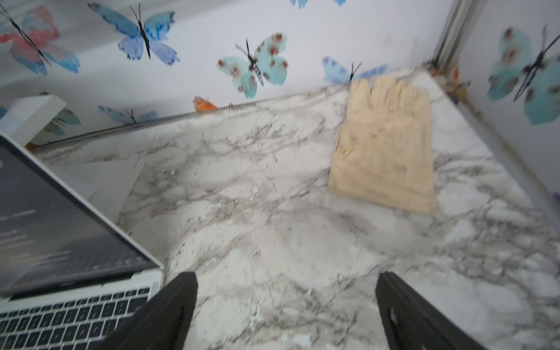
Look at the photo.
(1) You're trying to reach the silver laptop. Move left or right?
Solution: Left.
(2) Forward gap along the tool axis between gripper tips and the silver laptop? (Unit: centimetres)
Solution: About 12.1 cm.
